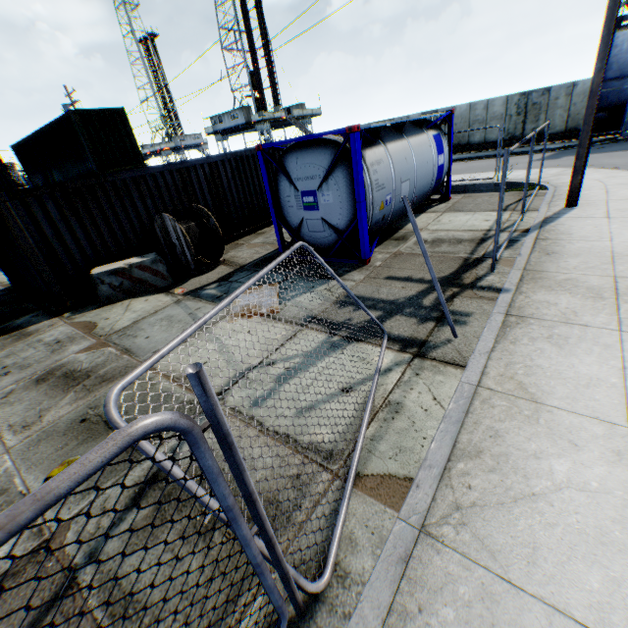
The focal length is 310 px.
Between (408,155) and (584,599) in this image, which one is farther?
(408,155)

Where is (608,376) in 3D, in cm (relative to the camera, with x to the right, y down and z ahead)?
(337, 71, 359)

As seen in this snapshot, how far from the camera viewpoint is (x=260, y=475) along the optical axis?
10.6ft

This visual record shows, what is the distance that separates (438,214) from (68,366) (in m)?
11.0

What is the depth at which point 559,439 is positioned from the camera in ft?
9.96

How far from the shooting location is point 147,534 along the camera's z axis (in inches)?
114

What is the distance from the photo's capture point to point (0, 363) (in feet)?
21.0

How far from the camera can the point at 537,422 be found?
323cm

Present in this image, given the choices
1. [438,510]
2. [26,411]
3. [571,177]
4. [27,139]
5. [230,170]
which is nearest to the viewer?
[438,510]

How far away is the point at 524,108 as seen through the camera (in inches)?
867

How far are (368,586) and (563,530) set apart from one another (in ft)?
5.08

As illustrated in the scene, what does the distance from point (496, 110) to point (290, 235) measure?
23.6 meters

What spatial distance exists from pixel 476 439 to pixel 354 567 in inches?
66.3

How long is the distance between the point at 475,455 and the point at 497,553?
0.83 m

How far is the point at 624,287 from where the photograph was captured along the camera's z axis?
5078mm

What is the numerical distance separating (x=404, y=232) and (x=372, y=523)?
8501 mm

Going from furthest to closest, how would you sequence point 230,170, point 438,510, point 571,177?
point 230,170, point 571,177, point 438,510

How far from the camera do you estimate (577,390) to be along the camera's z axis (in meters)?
3.50

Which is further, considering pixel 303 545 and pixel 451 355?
pixel 451 355

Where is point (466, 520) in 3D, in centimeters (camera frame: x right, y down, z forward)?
(125, 169, 256)

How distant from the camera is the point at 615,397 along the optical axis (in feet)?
10.9

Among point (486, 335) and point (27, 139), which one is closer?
point (486, 335)

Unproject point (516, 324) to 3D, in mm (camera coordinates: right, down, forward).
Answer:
(3043, 155, 4715)
